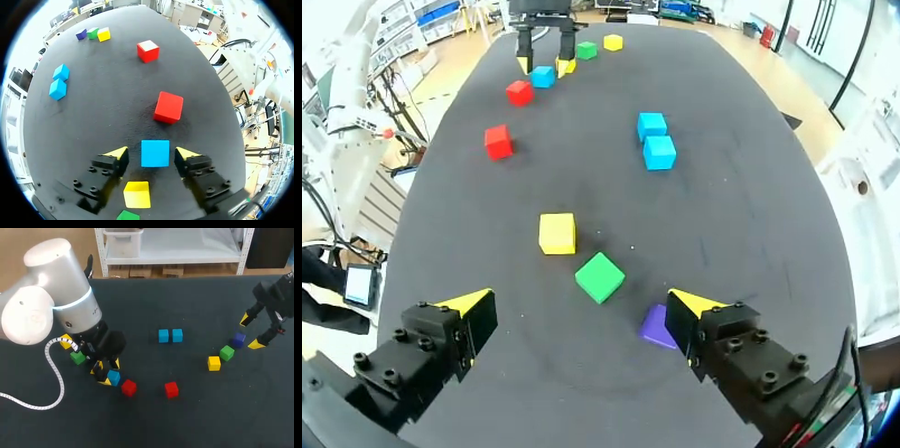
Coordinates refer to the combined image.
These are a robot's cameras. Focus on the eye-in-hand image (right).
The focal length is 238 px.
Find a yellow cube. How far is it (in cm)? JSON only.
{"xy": [557, 233], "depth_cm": 20.7}
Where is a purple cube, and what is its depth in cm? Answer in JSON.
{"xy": [657, 327], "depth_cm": 16.4}
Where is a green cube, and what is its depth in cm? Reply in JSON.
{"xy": [602, 277], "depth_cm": 18.7}
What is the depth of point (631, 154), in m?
0.29
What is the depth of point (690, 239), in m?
0.23
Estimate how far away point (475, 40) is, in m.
2.54
